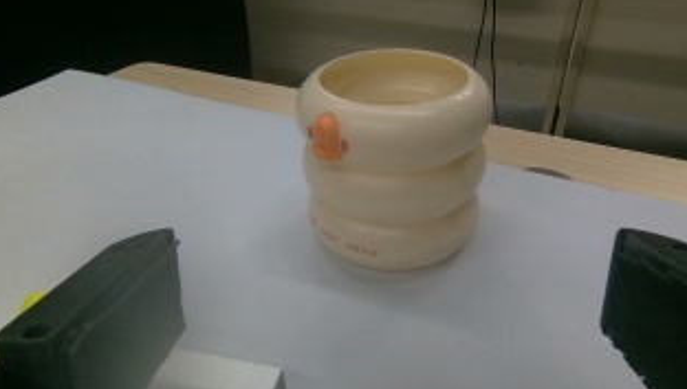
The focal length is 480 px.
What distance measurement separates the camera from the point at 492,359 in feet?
0.72

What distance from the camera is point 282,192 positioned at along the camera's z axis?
0.34 m

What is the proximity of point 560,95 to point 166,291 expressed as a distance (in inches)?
59.91

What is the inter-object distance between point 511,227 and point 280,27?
59.96 inches

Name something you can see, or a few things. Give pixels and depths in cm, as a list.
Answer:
- cream ringed holder [393, 157]: 22.5 cm

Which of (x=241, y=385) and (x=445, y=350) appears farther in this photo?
(x=445, y=350)

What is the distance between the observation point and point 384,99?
28.4 centimetres

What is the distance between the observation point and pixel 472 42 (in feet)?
4.61

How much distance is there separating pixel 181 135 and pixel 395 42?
3.951 feet

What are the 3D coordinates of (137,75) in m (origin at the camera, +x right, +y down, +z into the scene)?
(-0.261, -0.151, 0.617)

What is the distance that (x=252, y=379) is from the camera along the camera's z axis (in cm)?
19.6

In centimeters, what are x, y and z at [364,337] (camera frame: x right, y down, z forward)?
(1.0, 7.1, 23.3)

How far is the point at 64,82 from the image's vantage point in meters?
0.54

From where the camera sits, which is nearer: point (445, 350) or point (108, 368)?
point (108, 368)

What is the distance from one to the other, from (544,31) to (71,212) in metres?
1.33

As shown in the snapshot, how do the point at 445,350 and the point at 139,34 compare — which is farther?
the point at 139,34

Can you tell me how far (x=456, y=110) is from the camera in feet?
0.75

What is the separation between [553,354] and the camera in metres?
0.22
